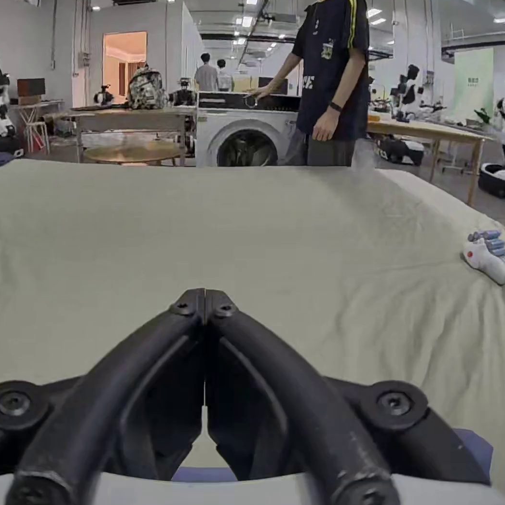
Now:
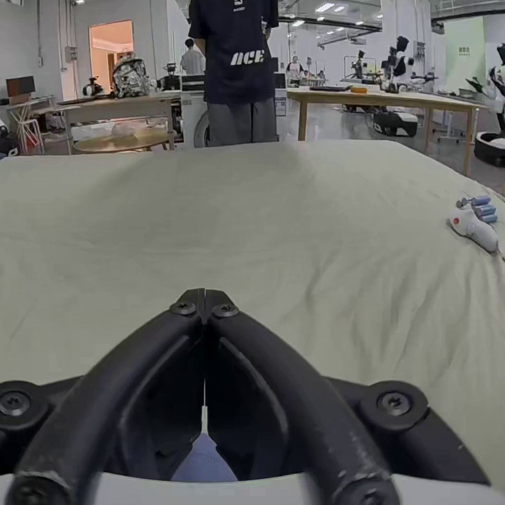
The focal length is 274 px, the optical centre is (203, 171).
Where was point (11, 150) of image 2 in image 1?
[17, 151]
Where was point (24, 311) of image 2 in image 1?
[44, 330]
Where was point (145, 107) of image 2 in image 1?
[159, 120]
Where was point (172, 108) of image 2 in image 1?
[184, 123]
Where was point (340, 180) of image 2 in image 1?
[359, 209]
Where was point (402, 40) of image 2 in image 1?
[413, 69]
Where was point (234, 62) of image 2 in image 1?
moved
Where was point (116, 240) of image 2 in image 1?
[140, 260]
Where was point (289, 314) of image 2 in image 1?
[321, 342]
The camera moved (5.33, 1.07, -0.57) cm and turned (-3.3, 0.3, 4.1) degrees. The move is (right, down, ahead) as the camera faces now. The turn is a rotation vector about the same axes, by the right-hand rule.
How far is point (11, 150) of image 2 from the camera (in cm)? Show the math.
In image 1: (17, 151)
Lens distortion: too large to triangulate
Depth ≈ 325.9 cm
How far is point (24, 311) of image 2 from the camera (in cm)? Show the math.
In image 1: (44, 330)
Lens distortion: too large to triangulate
Depth ≈ 29.0 cm
